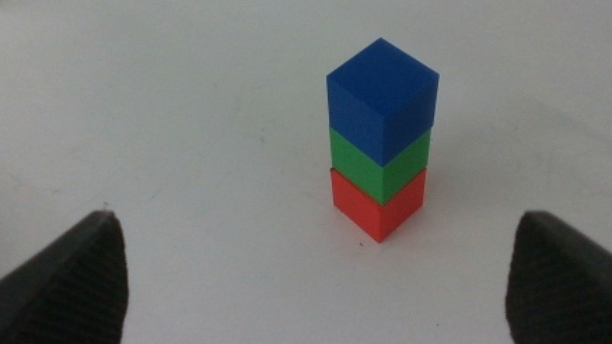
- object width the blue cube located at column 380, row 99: 7.1 cm
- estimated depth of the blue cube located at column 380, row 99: 37.8 cm
